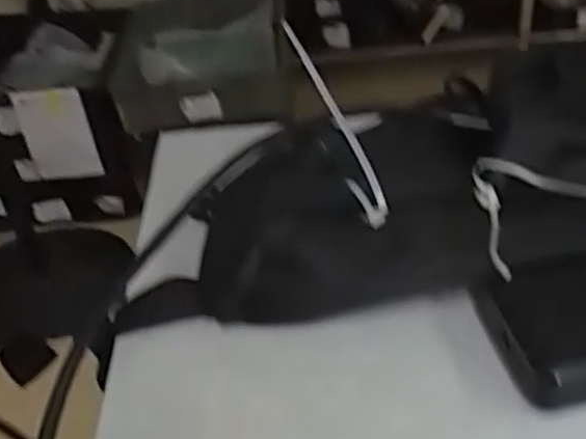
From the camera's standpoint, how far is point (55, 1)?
218.2cm

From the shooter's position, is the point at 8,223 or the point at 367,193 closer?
the point at 367,193

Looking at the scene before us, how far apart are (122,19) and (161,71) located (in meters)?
0.31

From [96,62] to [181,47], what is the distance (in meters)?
0.31

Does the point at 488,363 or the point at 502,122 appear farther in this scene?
the point at 502,122

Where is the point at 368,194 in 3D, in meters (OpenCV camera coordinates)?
(0.037, -0.012, 0.341)

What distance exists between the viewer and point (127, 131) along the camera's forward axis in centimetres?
174.6

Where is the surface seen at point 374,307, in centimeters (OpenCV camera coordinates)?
(3.9, 4.3, 33.2)

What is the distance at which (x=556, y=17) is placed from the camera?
2.44 metres

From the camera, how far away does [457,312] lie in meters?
0.32

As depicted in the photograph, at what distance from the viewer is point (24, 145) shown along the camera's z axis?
1.71 metres

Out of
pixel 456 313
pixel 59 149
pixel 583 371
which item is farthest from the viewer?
pixel 59 149

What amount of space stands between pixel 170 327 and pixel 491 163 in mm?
182

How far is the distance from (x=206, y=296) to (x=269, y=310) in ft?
0.11

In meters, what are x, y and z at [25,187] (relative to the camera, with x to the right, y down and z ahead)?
(-0.626, -0.070, 1.768)

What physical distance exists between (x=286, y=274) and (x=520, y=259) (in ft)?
0.38

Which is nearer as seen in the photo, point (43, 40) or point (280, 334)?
point (280, 334)

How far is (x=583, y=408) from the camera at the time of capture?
0.28 meters

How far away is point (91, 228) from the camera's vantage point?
5.902 feet

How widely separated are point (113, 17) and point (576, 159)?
200.6 centimetres

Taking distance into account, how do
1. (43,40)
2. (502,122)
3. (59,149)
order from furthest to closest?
(43,40)
(59,149)
(502,122)

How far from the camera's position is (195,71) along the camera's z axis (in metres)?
1.80

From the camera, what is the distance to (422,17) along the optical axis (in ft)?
7.98
